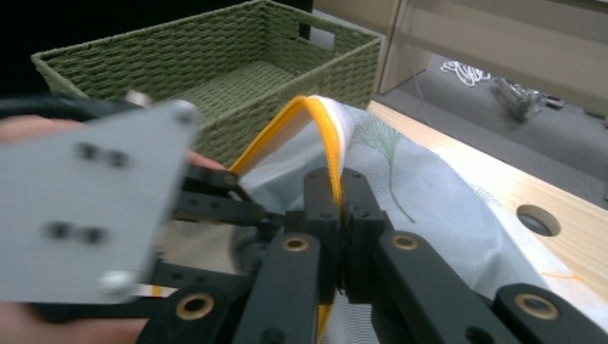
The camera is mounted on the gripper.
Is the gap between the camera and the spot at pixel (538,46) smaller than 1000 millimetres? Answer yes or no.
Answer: no
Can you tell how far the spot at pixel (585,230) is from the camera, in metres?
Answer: Looks like 0.373 metres.
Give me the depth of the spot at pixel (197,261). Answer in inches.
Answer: The camera is 12.3 inches from the spot at pixel (197,261).
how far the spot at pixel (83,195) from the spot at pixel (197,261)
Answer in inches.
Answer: Roughly 9.1 inches.
